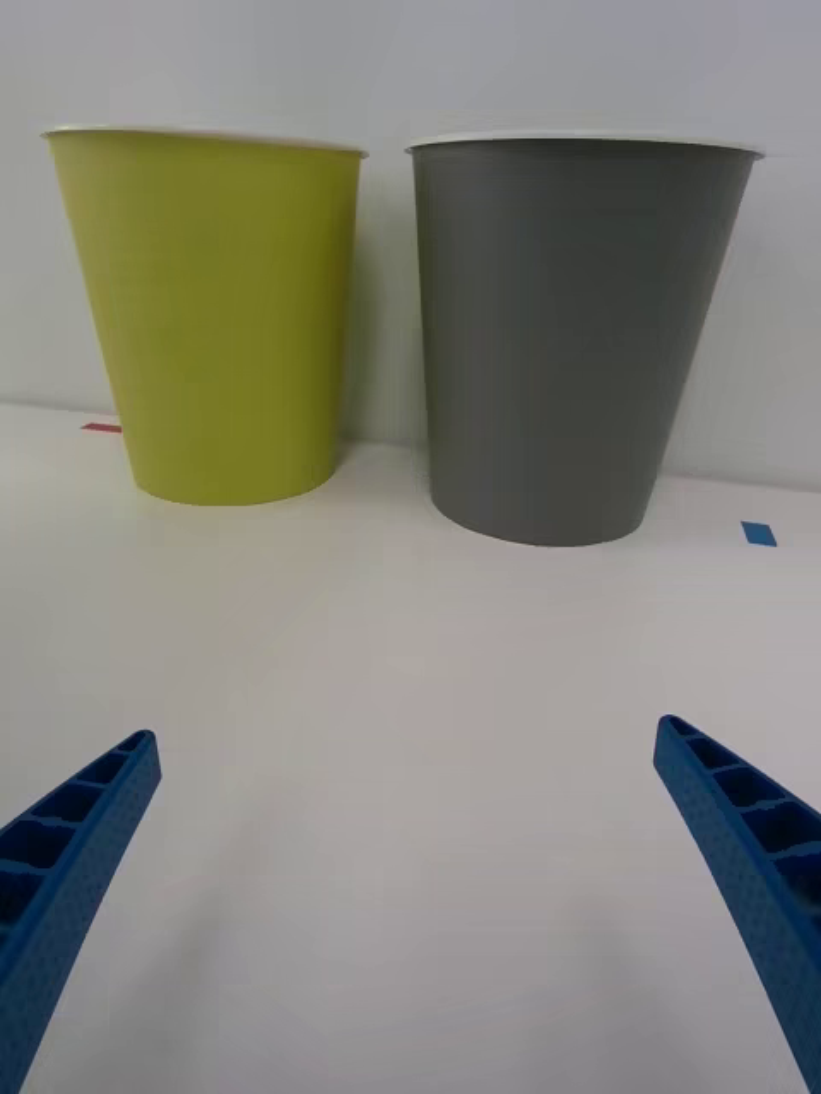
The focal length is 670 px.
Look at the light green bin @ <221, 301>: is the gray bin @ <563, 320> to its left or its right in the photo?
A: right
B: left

A: right

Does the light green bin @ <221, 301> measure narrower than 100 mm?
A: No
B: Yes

A: No

